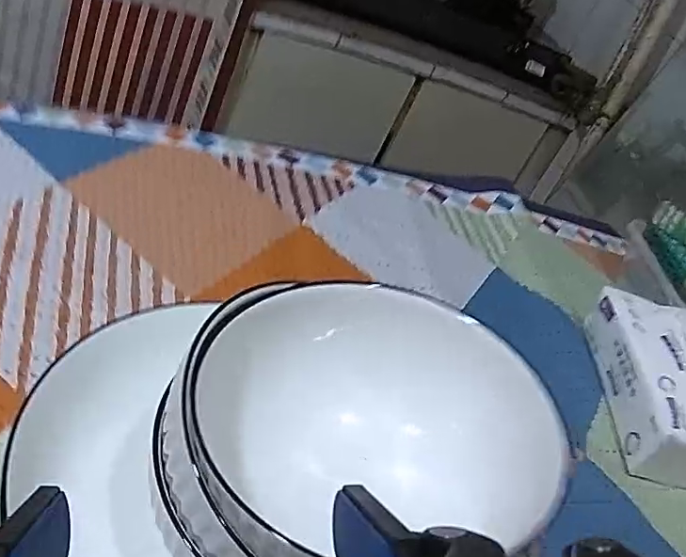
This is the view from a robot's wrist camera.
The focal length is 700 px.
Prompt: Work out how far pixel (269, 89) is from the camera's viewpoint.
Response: 128.3 centimetres

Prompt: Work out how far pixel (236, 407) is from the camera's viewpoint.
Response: 22.2 centimetres

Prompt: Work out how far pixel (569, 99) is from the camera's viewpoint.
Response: 142.9 centimetres

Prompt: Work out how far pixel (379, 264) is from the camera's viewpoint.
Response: 49.3 centimetres

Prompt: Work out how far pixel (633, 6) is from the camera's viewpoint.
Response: 134.5 centimetres

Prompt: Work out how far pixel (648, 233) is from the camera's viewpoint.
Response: 59.1 centimetres

